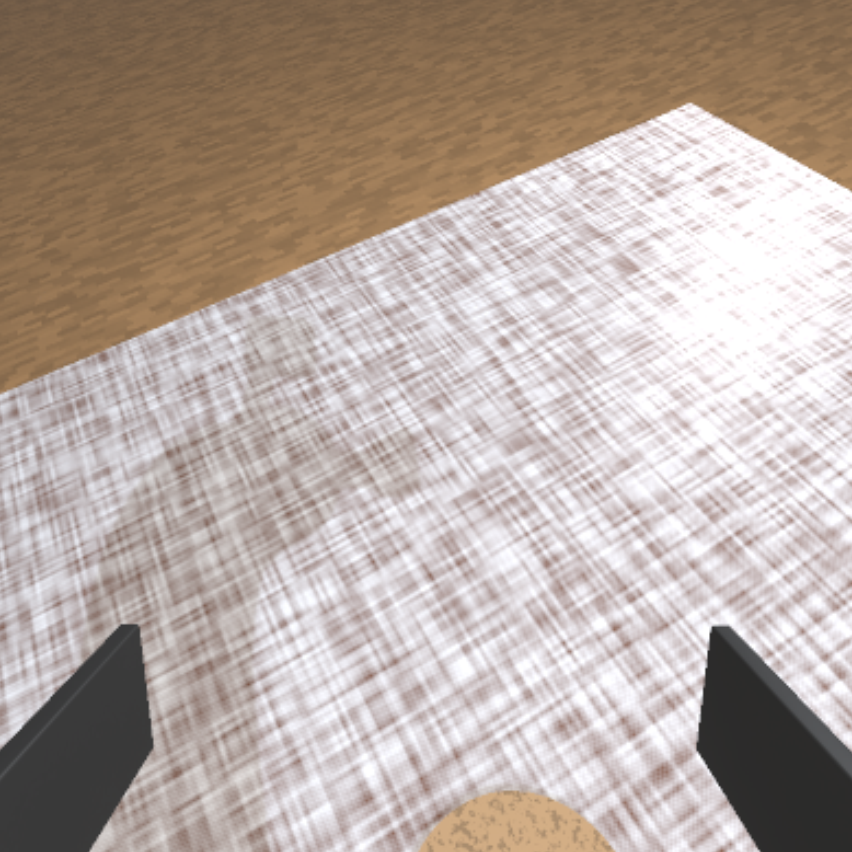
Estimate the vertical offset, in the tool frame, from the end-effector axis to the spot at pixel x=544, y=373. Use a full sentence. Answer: In end-effector coordinates, the vertical delta from the gripper's pointing axis to the spot at pixel x=544, y=373 is 1.8 cm up.
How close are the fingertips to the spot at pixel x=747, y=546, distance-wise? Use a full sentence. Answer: From the fingertips, the distance to the spot at pixel x=747, y=546 comes to 29.6 cm.
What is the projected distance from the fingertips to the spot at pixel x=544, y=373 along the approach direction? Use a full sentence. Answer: The fingertips would draw level with the spot at pixel x=544, y=373 after a forward move of 32.6 cm.
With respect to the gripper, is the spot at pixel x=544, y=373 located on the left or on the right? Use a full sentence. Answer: To reach the spot at pixel x=544, y=373, the hand has to go right.
